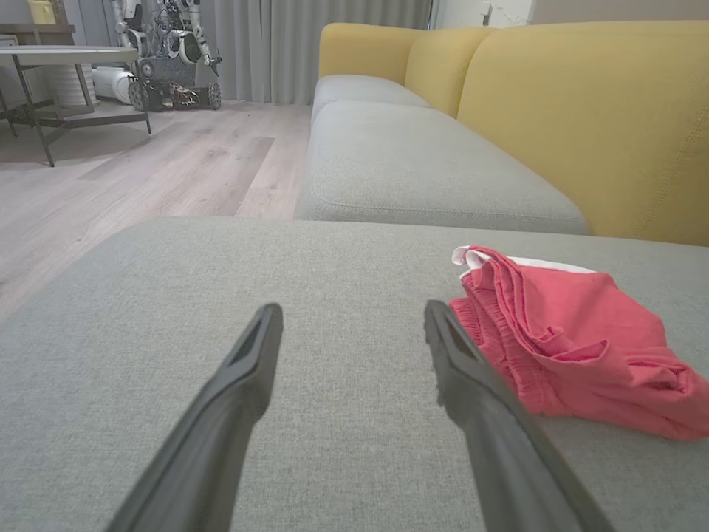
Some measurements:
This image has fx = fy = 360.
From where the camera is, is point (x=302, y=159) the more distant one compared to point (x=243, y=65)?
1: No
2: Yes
1: No
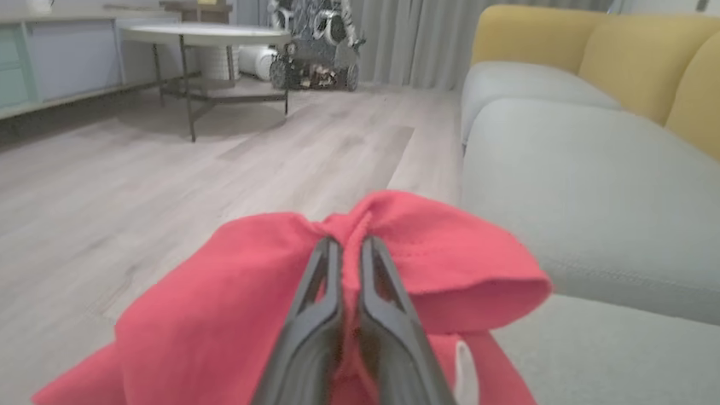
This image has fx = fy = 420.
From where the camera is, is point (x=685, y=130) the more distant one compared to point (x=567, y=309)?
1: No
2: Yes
2: Yes
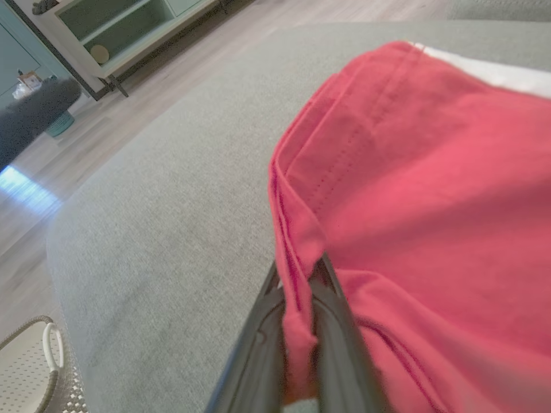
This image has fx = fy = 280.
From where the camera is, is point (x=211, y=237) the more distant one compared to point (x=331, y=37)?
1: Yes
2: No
2: No
